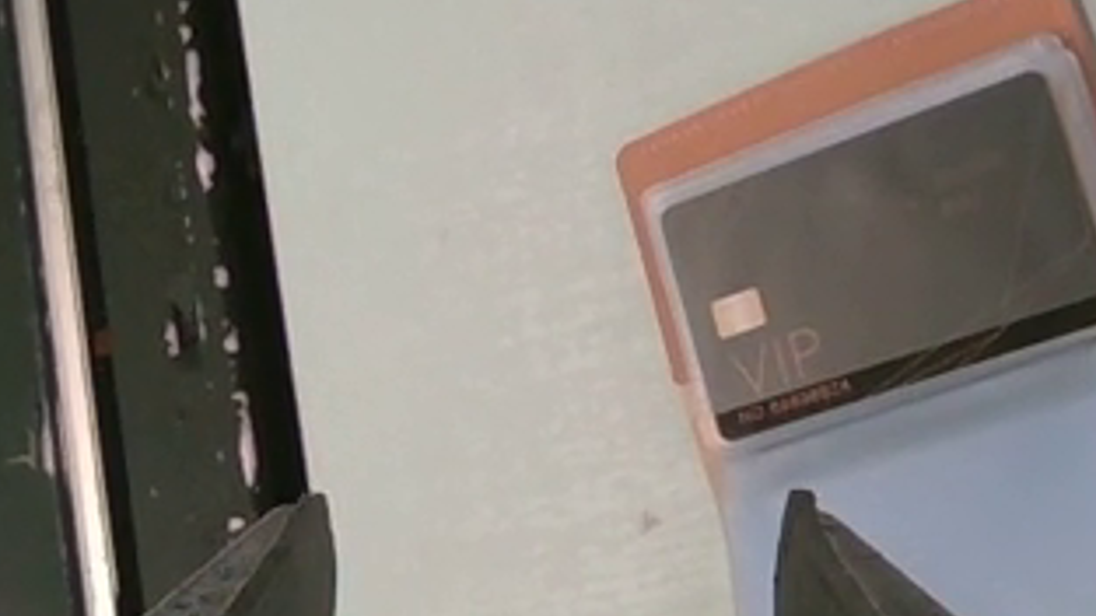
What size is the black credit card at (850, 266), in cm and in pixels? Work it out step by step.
Physical size ~ 8.5 cm
Opposite edges: (688, 318), (1082, 192)
Size in the image = sqrt((1082 - 688)**2 + (318 - 192)**2) = 414 px
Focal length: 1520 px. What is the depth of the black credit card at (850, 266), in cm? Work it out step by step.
Distance from the camera = focal length * physical size / size in the image = 1520 * 8.5 / 414 = 31.2 cm
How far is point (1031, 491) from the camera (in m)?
0.29
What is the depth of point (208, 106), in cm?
40.3
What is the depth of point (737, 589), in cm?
32.2
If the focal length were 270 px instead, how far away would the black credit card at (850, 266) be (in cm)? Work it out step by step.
Distance from the camera = focal length * physical size / size in the image = 270 * 8.5 / 414 = 5.5 cm
